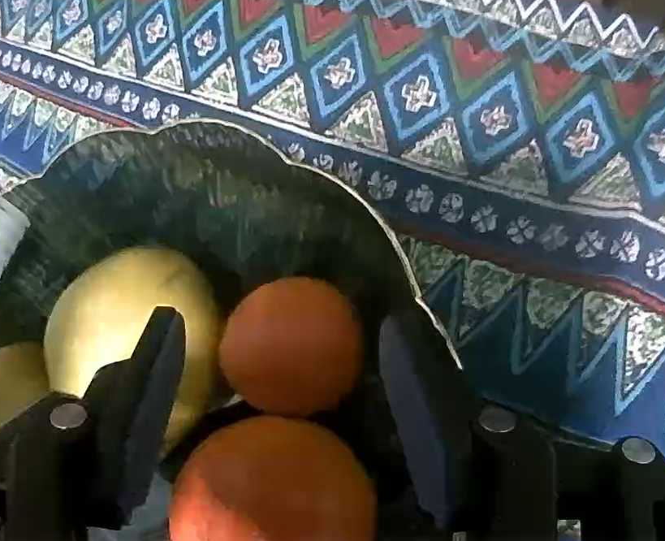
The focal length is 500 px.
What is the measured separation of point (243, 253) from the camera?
211 mm

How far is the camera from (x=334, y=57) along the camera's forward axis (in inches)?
8.12

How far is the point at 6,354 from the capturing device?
0.178 metres

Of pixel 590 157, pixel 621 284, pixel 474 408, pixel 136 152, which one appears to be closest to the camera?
pixel 474 408

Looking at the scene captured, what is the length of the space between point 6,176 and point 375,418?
25.1 cm

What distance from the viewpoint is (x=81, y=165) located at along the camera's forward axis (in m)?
0.206

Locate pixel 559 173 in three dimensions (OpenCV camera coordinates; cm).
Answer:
(8.6, -3.4, 17.3)

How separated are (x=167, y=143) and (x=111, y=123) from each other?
5.9 cm

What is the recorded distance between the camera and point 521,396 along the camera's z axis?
0.154 meters

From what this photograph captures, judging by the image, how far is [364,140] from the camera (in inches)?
7.88

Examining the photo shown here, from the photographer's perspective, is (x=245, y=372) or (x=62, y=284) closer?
(x=245, y=372)

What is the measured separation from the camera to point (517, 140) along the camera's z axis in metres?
0.182

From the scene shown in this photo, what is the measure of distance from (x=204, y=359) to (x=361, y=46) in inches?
5.65

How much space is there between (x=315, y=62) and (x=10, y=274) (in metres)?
0.197

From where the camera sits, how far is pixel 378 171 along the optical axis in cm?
19.9

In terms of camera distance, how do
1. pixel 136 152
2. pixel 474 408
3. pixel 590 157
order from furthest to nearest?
pixel 136 152 > pixel 590 157 > pixel 474 408

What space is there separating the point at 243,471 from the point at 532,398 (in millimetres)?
92

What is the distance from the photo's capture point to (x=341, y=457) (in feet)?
0.448

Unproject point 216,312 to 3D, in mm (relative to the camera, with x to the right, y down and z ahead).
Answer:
(-43, 16, 183)

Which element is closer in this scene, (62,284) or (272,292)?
(272,292)

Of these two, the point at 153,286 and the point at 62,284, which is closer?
the point at 153,286

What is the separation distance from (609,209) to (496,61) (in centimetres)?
7.8

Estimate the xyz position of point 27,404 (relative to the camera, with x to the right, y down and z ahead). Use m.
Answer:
(-0.118, 0.058, 0.168)
